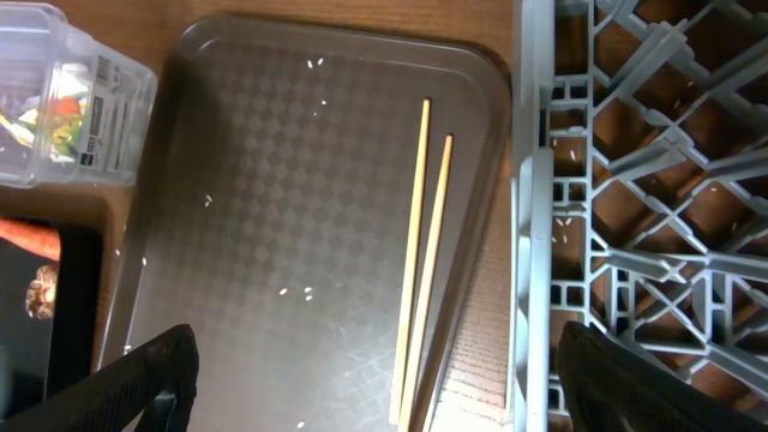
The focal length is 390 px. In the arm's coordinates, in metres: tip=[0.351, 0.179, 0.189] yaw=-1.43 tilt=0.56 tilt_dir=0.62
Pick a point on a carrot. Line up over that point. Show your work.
Carrot: at (36, 238)
Spot straight below the gripper: (456, 279)
Offset right in the picture ≈ -0.388 m
Offset up in the picture ≈ 0.028 m
Picture right, in the arm's axes = (cos(yaw), sin(yaw)) = (cos(-1.43), sin(-1.43)) = (0.140, -0.990)
Picture up, in the arm's axes = (-sin(yaw), cos(yaw)) = (0.990, 0.140)
Move = offset right · picture right + offset up · picture up = -0.388 · (0.140, -0.990) + 0.028 · (0.990, 0.140) = (-0.027, 0.388) m
Target = tip + move = (0.351, 0.179) + (-0.027, 0.388) = (0.324, 0.567) m
Distance to move = √((-0.027)² + 0.388²) = 0.389 m
Already lined up (within 0.02 m)? 0.389 ≥ 0.02, so no
